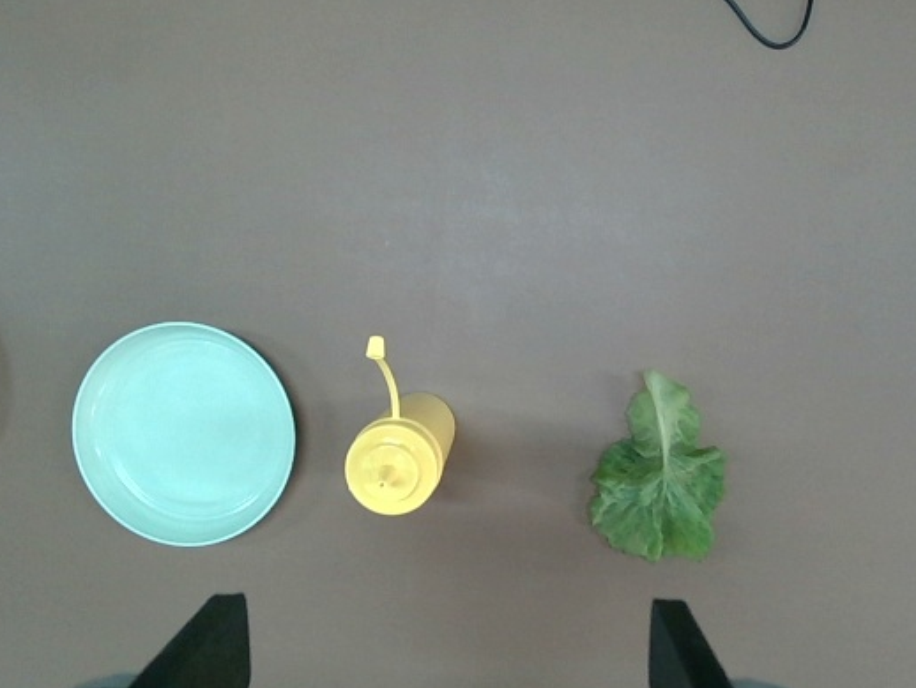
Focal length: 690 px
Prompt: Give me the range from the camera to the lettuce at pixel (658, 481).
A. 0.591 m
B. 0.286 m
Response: A

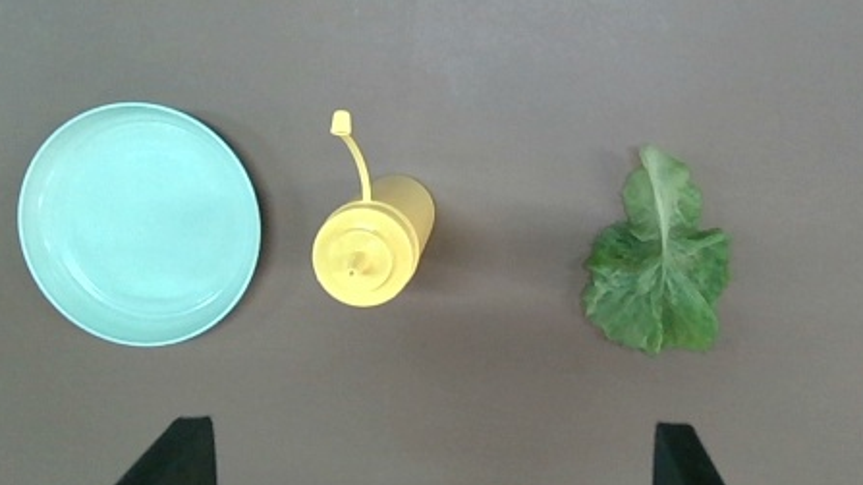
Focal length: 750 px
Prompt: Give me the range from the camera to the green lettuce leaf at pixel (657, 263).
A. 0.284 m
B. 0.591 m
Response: B

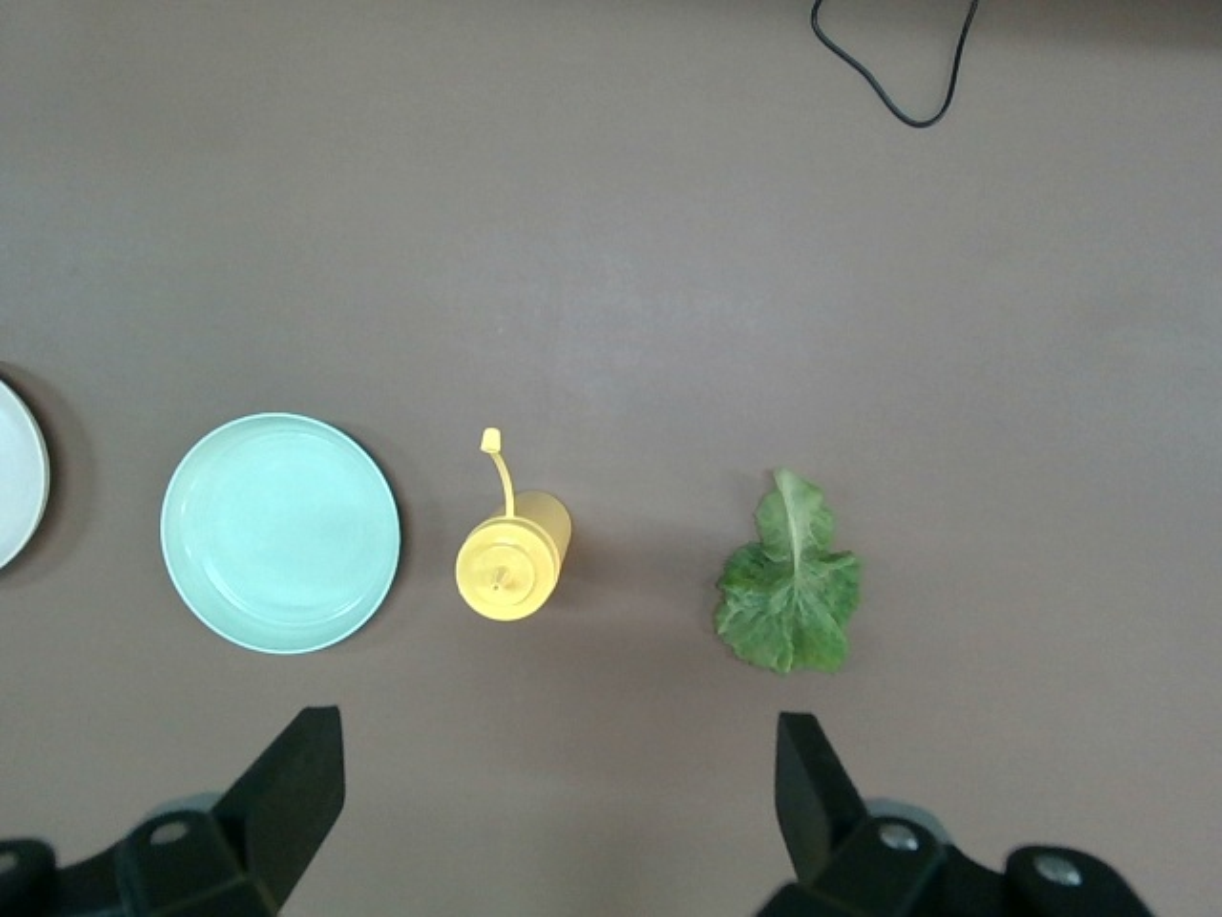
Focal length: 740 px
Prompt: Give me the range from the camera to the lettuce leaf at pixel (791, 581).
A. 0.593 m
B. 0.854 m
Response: A

